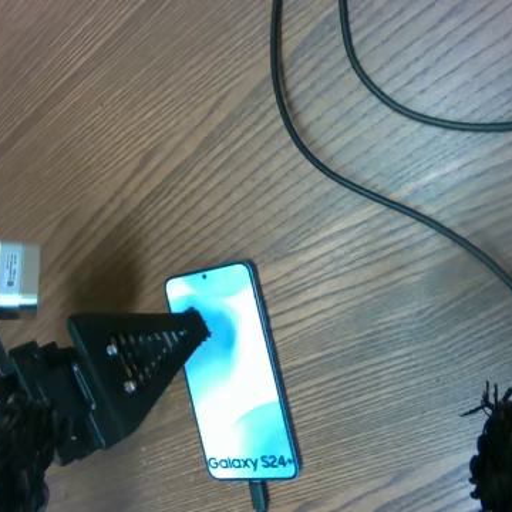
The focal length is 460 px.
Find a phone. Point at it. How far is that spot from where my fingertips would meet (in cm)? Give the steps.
Where the fingertips would meet: pixel (270, 423), depth ≈ 9.5 cm
Phone: pixel (236, 391), depth ≈ 33.9 cm
Forward = object depth − fingertip depth = 33.9 − 9.5 = 24.4 cm
Right of the fingertips ≈ -2.5 cm
Down from the fingertips ≈ 6.7 cm
Straight-line distance = √(forward² + right² + down²) = √(24.4² + (-2.5)² + 6.7²) = 25.4 cm
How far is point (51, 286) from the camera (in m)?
0.407
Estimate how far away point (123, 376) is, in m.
0.241
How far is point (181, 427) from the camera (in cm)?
36.9
